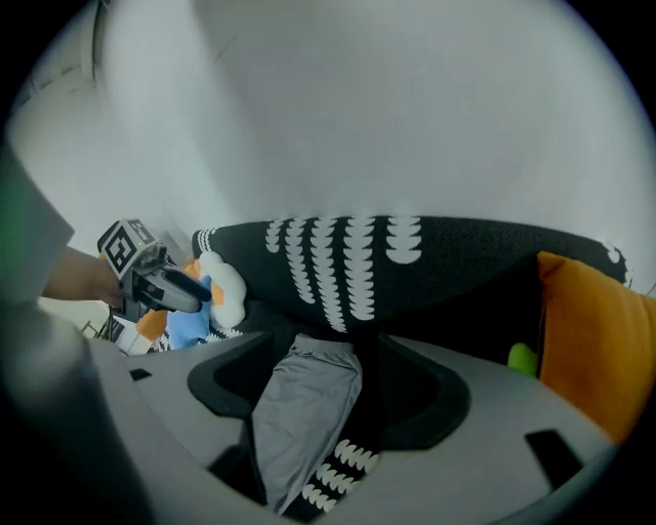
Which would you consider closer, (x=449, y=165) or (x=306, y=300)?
(x=449, y=165)

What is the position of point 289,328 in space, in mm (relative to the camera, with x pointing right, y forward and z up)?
(-120, 445, -201)

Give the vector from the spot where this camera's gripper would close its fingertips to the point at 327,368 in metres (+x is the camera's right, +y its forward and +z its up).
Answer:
(0.004, 0.207, -0.188)

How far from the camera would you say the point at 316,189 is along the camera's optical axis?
0.257m

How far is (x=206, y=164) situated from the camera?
31.7 centimetres

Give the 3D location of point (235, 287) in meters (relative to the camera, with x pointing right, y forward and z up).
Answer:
(-0.324, 0.485, -0.085)

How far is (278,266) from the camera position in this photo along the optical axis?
1.168ft

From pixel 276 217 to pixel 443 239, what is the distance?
0.340m

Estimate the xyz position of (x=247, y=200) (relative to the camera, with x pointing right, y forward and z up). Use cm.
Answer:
(-20.8, 35.4, 16.1)

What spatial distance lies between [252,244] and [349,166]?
12.08 inches

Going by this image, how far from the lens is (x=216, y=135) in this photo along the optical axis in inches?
9.50

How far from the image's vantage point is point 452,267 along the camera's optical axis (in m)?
0.171

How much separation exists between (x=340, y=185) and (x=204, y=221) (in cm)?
67.6

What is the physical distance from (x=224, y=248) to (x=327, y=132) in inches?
19.48

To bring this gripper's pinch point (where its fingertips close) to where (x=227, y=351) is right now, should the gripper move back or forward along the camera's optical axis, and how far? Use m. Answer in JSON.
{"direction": "back", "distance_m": 0.050}

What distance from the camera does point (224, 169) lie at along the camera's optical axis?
30.6 centimetres

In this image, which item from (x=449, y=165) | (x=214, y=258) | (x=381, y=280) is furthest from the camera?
(x=214, y=258)

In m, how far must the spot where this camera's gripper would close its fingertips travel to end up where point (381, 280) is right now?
0.153

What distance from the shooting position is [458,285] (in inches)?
6.80

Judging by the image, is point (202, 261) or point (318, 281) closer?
point (318, 281)

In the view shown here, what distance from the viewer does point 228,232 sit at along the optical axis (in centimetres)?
45.8

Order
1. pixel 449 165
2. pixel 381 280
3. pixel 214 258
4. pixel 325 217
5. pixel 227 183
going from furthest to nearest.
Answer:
1. pixel 214 258
2. pixel 227 183
3. pixel 325 217
4. pixel 381 280
5. pixel 449 165

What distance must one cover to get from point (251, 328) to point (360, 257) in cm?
46.0

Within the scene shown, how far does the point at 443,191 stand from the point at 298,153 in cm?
22.5

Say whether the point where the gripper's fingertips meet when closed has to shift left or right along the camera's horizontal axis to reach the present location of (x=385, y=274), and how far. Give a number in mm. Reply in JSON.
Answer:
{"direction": "right", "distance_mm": 92}

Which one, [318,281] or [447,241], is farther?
[318,281]

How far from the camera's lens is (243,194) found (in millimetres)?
343
